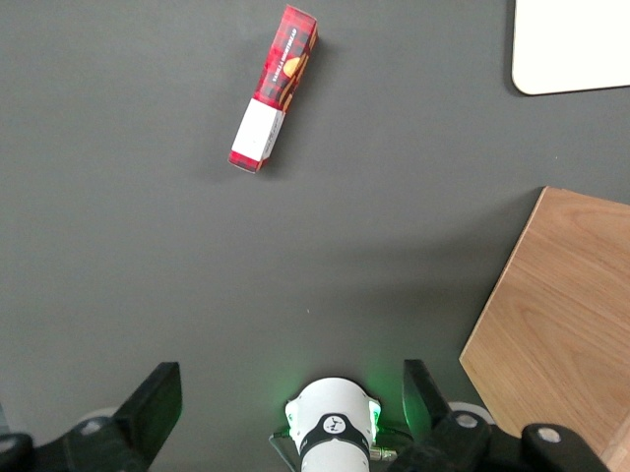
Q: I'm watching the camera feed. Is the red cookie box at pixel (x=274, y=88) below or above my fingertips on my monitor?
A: above
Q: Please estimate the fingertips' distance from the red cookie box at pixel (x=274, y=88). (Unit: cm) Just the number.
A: 41.6
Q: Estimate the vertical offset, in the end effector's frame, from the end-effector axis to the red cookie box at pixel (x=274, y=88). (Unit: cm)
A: up 19.2
